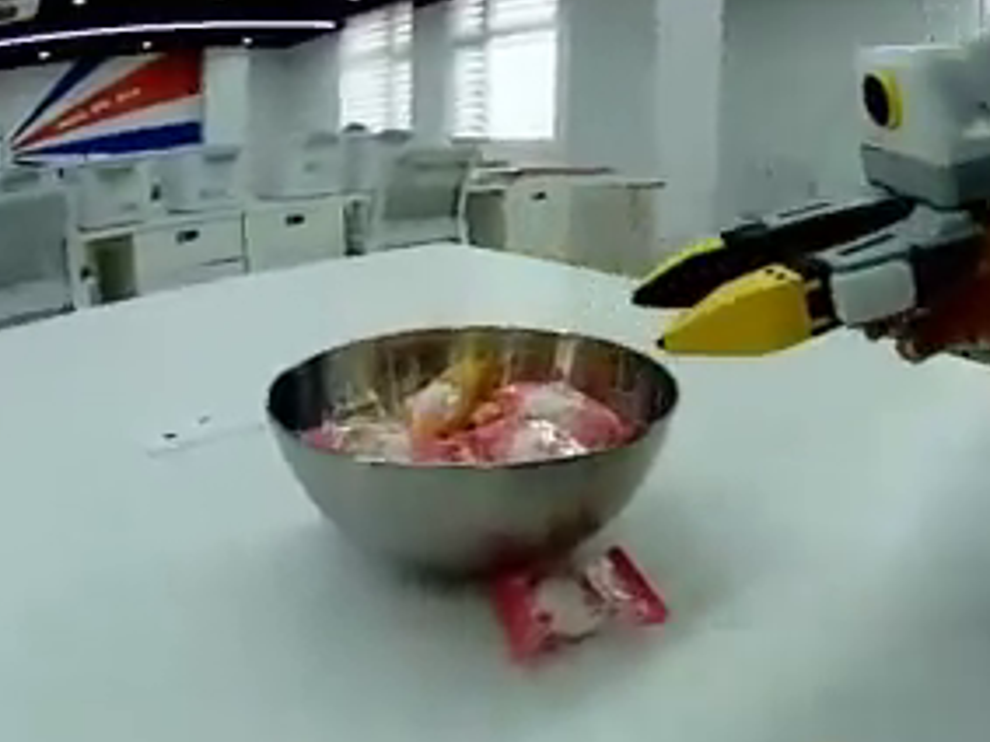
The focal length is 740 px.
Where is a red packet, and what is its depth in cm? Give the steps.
Position in the image: (557, 607)
Opposite edges: (502, 621), (643, 580)
Apparent size = √((643 − 502)² + (621 − 580)²) = 147 px
Real size ≈ 6.7 cm
Distance = focal length × real size ÷ apparent size = 740 × 6.7 ÷ 147 = 33.7 cm
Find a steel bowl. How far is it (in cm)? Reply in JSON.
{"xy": [442, 519], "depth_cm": 28.7}
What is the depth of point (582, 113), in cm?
439.5
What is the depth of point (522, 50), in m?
5.39
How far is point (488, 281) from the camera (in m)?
1.03
